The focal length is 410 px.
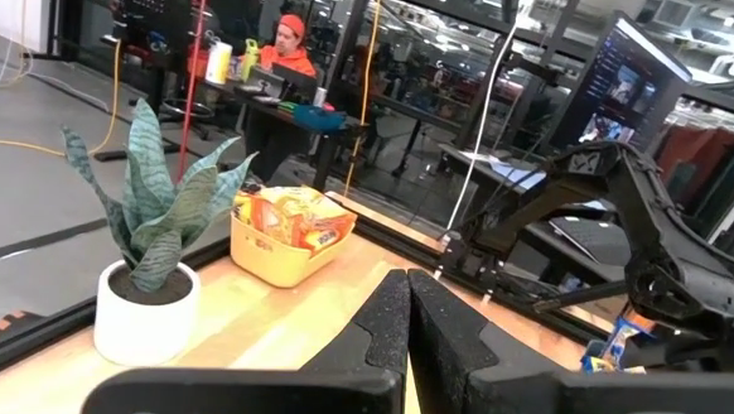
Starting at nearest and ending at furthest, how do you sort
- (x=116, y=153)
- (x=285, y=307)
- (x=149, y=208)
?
(x=149, y=208), (x=285, y=307), (x=116, y=153)

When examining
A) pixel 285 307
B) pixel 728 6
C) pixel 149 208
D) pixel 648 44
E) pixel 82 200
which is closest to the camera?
pixel 149 208

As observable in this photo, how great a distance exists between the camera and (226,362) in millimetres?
452

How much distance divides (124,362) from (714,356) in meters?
0.516

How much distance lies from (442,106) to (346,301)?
10.709 ft

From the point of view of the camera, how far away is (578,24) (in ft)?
11.700

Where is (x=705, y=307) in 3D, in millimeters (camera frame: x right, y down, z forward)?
(264, 78, 314)

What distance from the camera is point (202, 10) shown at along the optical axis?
84.09 inches

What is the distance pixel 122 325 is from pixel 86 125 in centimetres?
329.4

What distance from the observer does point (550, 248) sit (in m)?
1.126

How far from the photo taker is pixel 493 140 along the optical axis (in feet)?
10.846

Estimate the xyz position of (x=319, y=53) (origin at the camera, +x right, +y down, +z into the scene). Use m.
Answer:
(-0.410, -1.325, 3.554)

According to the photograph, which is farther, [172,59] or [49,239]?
[172,59]

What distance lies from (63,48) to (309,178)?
9.668ft

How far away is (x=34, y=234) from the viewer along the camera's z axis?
1.836 m

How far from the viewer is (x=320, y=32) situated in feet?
11.594

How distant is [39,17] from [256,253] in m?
4.534

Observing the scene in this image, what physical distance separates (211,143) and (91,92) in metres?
1.179

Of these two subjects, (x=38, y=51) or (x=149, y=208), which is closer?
(x=149, y=208)

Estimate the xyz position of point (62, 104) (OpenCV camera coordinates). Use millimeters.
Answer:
(-2441, -823, 3246)

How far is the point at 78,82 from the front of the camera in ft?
12.131

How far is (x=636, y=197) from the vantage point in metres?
0.442

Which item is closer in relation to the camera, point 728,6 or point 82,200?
point 82,200
